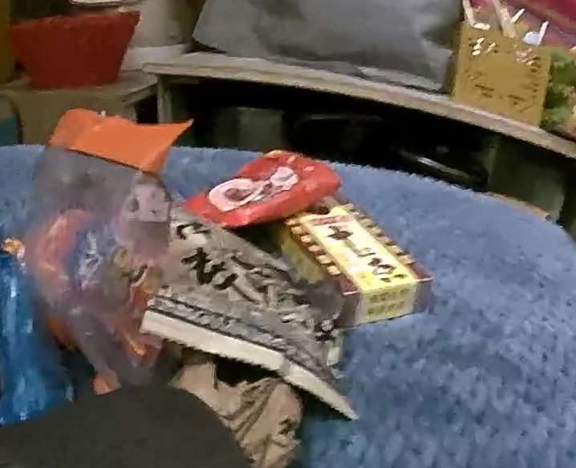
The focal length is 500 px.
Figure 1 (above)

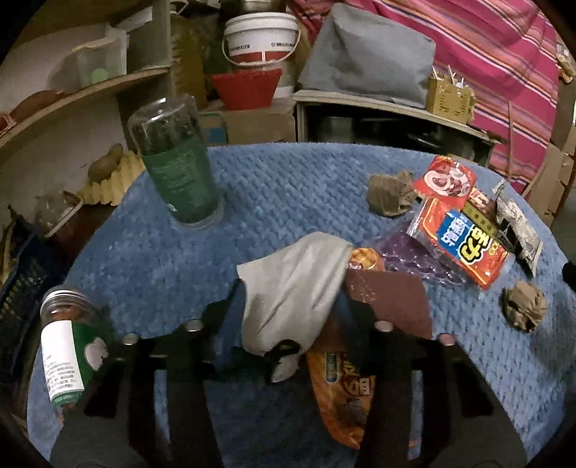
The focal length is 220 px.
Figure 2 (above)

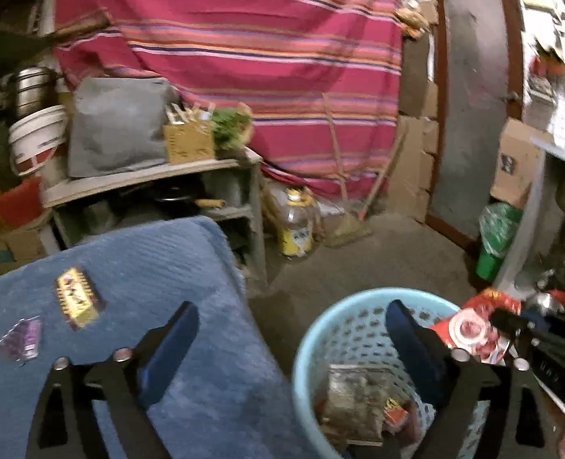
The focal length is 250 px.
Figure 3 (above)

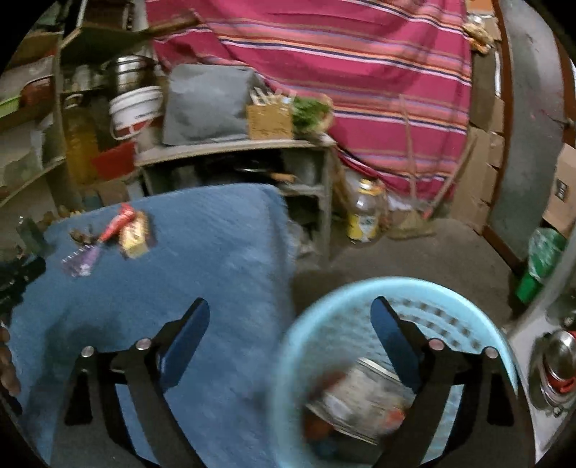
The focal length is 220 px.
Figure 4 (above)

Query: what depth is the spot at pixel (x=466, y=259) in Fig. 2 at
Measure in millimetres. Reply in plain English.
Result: 141 mm, roughly.
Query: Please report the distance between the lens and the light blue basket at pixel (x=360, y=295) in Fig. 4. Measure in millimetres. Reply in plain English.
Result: The depth is 221 mm.
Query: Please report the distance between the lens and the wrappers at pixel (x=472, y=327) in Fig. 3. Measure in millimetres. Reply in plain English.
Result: That's 158 mm.
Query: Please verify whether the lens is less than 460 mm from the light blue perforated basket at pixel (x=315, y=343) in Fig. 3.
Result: yes
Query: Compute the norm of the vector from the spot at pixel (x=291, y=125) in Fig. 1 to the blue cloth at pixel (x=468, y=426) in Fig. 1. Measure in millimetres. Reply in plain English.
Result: Around 764 mm, point to point.
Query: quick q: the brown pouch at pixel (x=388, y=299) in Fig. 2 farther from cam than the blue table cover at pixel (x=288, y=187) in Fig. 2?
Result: no
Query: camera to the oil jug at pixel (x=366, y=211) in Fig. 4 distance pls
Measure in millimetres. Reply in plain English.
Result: Close to 1016 mm.
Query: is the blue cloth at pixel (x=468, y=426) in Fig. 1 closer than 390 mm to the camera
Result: yes
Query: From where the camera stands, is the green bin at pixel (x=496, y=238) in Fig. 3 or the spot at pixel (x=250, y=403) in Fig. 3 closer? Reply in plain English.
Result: The nearer one is the spot at pixel (x=250, y=403) in Fig. 3.
